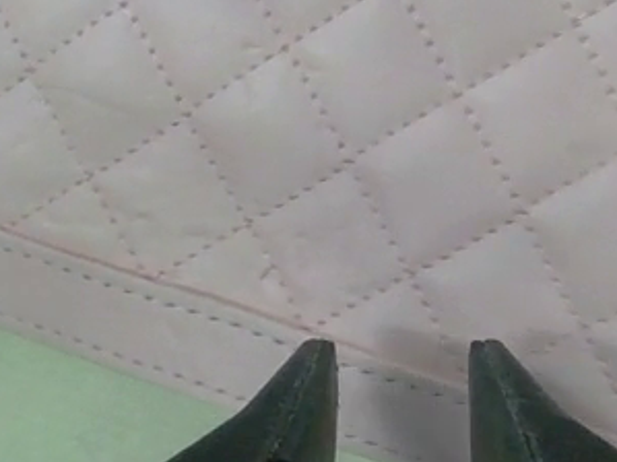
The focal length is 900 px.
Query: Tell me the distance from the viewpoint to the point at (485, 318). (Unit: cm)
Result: About 15.9 centimeters from the camera.
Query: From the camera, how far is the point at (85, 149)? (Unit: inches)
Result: Around 7.1 inches.
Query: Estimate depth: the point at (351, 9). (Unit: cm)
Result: Looks like 16.1 centimeters.
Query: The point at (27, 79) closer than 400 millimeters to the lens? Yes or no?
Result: Yes
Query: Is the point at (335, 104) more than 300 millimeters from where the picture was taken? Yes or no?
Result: No
